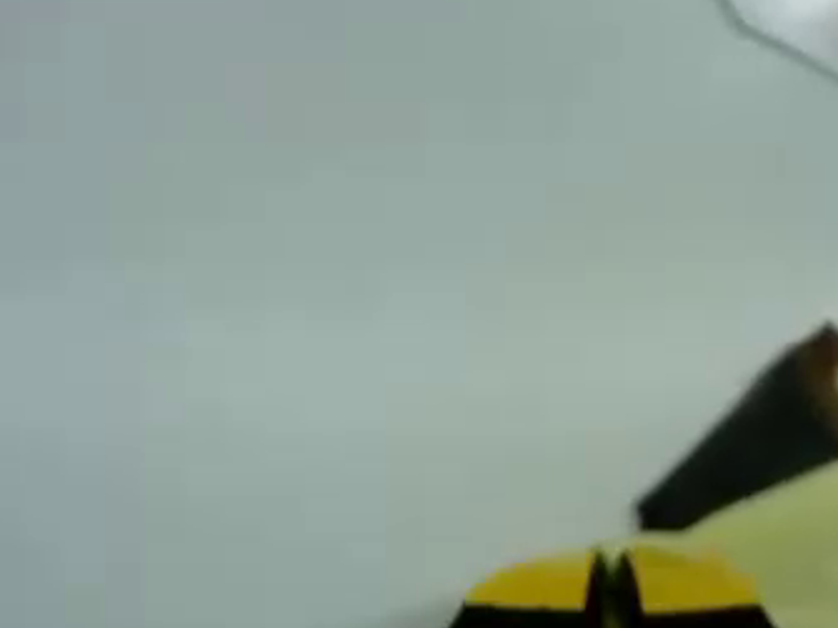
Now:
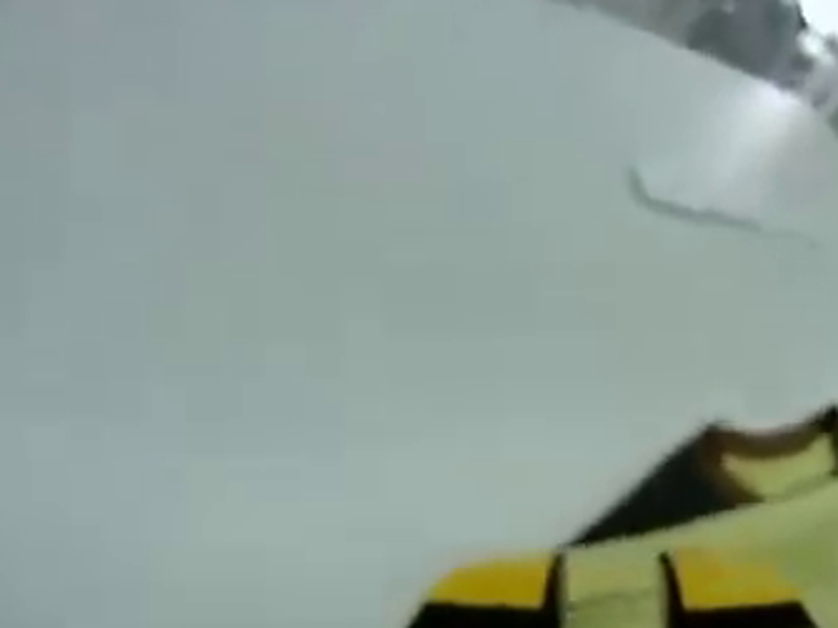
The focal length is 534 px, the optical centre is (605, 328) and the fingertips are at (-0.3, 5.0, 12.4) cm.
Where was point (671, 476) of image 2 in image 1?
[774, 396]
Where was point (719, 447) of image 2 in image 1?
[831, 357]
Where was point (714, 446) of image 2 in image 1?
[826, 355]
